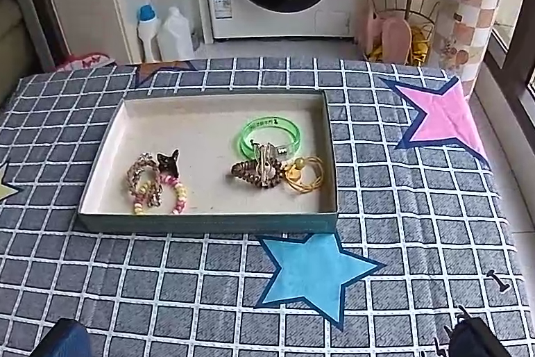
the tray width estimate = 30.2 cm.
more distant: the tray or the blue star @ (316, 274) = The tray.
